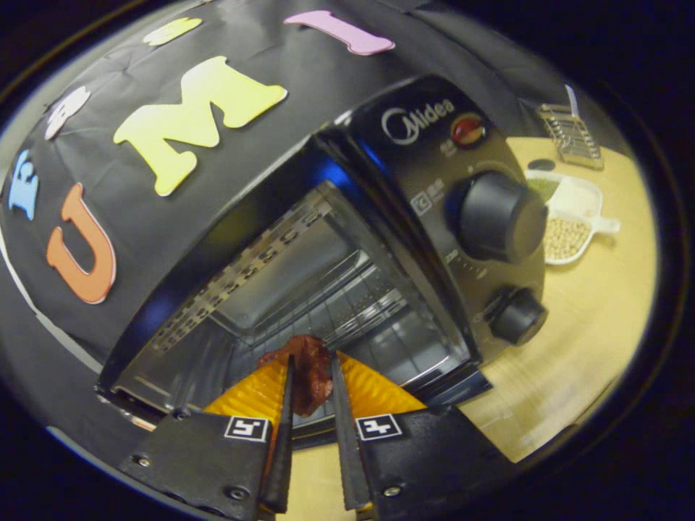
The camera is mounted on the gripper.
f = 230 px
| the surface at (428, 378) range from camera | 13.1 centimetres |
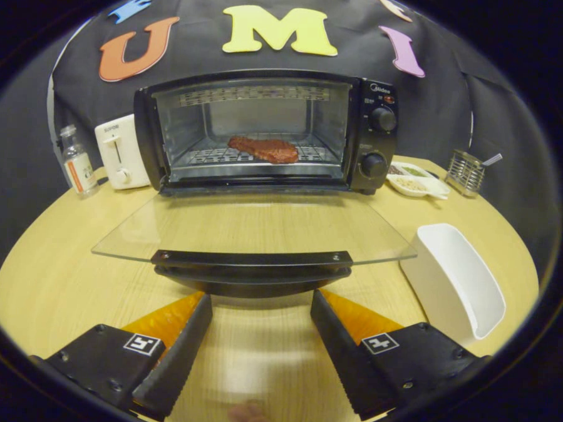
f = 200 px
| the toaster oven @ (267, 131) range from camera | 41.5 centimetres |
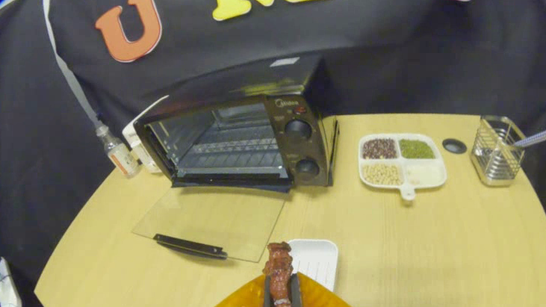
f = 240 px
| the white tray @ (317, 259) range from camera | 28.2 centimetres |
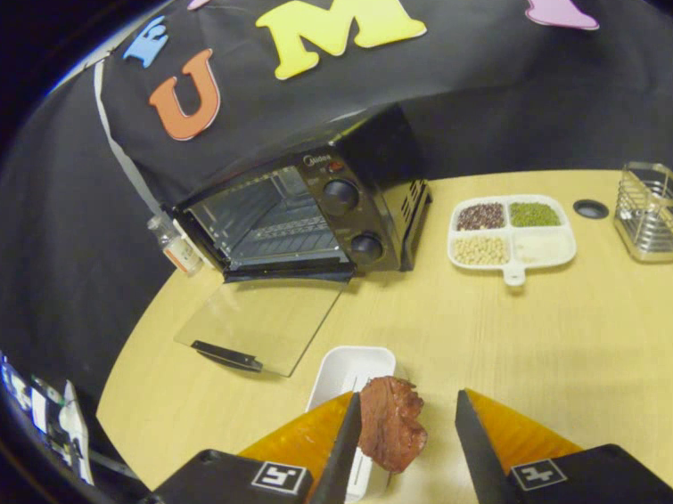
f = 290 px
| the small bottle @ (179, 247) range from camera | 64.6 centimetres |
